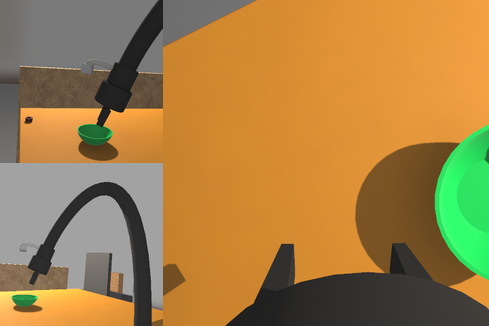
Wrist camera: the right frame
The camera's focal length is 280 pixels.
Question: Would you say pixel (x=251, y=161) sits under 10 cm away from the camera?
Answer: nope

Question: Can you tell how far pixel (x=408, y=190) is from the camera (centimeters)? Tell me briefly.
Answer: Depth: 23.4 cm.

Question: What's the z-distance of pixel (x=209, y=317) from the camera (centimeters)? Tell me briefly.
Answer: Its depth is about 24.9 cm.

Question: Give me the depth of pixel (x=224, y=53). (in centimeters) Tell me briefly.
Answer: 24.4 cm from the camera.

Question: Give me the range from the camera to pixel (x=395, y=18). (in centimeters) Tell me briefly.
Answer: I'd say 23.2 cm.

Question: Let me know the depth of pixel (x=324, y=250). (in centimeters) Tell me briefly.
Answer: Estimated at 24.0 cm.

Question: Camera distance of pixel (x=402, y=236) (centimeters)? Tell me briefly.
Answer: 23.5 cm, roughly.

